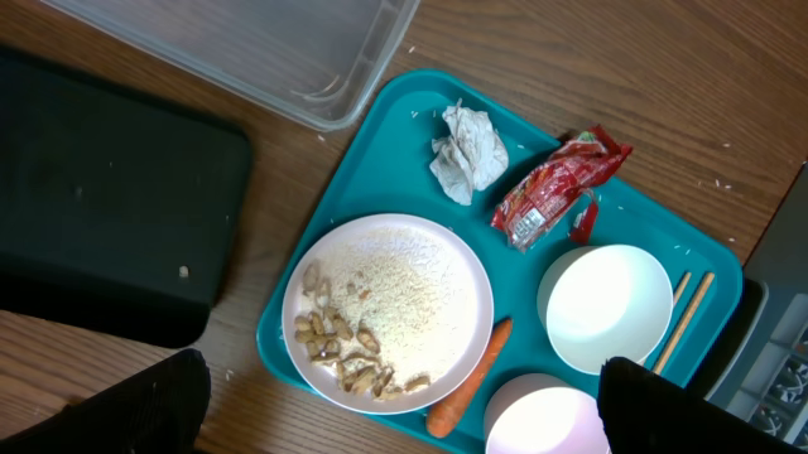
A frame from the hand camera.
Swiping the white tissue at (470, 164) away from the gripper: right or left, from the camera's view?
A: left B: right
B
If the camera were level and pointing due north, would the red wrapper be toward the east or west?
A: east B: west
A
